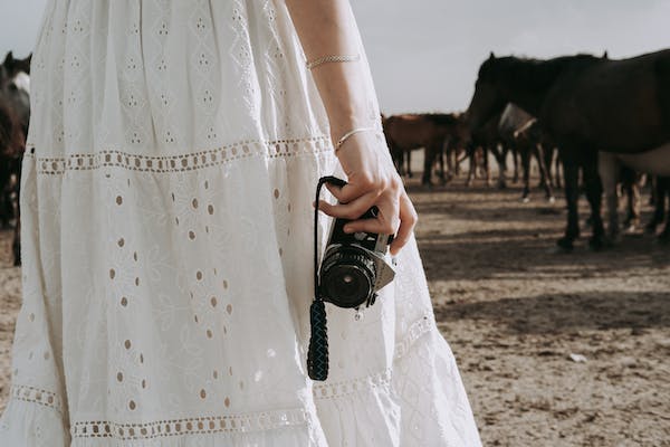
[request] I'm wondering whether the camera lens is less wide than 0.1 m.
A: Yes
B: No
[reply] A: Yes
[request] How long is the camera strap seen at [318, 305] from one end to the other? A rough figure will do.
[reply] 0.2 m
